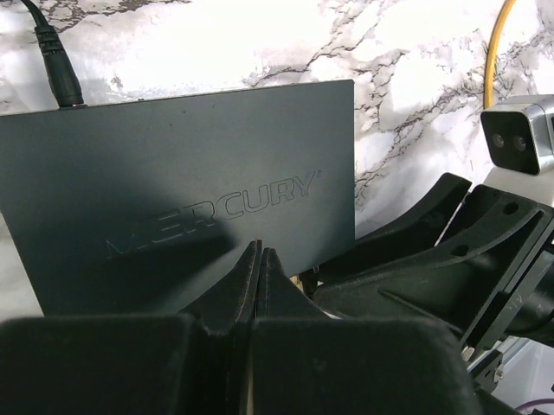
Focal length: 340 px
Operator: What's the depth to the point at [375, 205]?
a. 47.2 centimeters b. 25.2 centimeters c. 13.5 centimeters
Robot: b
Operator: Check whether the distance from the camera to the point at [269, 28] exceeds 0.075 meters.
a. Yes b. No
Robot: a
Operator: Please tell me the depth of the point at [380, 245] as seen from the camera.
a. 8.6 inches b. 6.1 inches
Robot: a
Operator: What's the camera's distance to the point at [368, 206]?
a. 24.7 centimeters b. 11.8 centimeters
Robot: a
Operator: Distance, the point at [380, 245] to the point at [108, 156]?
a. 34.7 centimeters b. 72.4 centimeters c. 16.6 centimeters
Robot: c
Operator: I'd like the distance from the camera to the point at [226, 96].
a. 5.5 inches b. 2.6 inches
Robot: a
